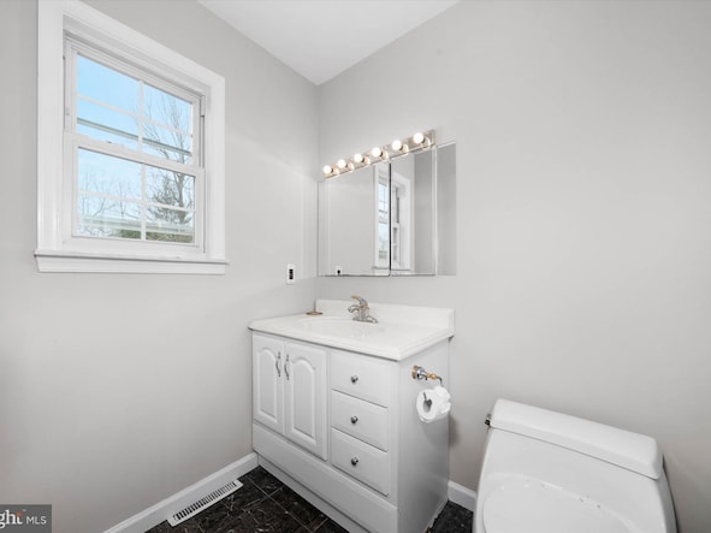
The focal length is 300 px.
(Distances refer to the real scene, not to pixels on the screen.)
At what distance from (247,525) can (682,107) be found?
2419 millimetres

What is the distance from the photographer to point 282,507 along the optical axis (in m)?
1.51

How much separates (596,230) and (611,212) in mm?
81

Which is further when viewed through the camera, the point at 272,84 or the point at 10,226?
the point at 272,84

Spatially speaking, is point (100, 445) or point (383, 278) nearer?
point (100, 445)

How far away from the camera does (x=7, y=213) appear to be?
3.44ft

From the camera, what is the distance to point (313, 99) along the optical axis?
2244mm

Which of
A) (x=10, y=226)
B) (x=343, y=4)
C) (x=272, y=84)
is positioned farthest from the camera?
(x=272, y=84)

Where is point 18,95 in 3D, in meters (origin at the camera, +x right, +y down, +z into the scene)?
(-1.22, -0.62, 1.07)

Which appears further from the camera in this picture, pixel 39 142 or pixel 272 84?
pixel 272 84

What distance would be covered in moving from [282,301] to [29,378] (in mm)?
1162

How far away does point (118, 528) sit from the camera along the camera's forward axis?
1293mm

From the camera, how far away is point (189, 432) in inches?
60.5

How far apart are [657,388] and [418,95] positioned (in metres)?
1.70

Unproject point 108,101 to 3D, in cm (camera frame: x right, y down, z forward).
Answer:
(-114, -76, 137)

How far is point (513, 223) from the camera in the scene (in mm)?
1411

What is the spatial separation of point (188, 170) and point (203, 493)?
1703mm

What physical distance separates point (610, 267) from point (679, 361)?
0.37 metres

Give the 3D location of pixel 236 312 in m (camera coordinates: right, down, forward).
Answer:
(-0.69, 0.26, 1.73)

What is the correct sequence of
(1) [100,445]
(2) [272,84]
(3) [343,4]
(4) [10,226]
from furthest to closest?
(2) [272,84] > (3) [343,4] > (1) [100,445] > (4) [10,226]

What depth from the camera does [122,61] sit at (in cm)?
139

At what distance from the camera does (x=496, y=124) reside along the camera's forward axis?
1454 millimetres

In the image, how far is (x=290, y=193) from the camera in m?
2.04
